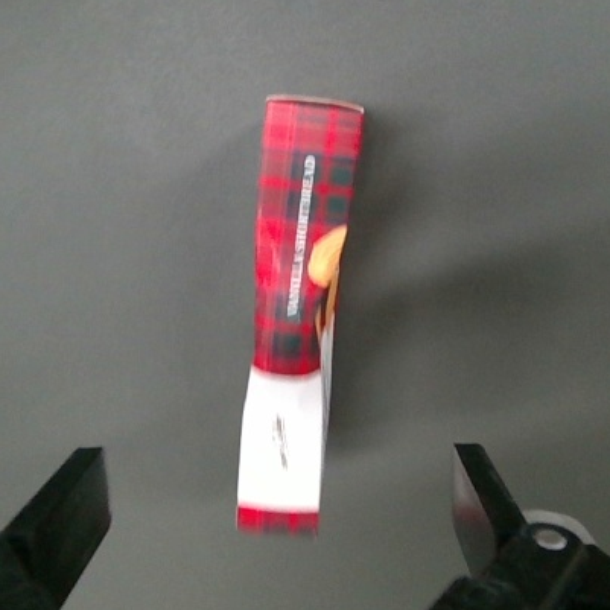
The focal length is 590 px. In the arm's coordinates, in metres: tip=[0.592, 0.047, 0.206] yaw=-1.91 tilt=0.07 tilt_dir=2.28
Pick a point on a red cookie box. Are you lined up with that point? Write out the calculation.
Red cookie box: pixel (305, 300)
Spot straight below the gripper: (297, 330)
Error right in the image: about 0.003 m
Error up in the image: about 0.013 m
Image right, in the arm's axes = (cos(yaw), sin(yaw)) = (cos(-1.91), sin(-1.91)) = (-0.333, -0.943)
Image up, in the arm's axes = (-sin(yaw), cos(yaw)) = (0.943, -0.333)
Move = error right * image right + error up * image up = 0.003 * (-0.333, -0.943) + 0.013 * (0.943, -0.333) = (0.011, -0.007) m
Target = tip + move = (0.592, 0.047) + (0.011, -0.007) = (0.603, 0.040) m
Length of the move = sqrt(0.011^2 + (-0.007)^2) = 0.013 m
Lined up (within 0.02 m)? 0.013 < 0.02, so yes
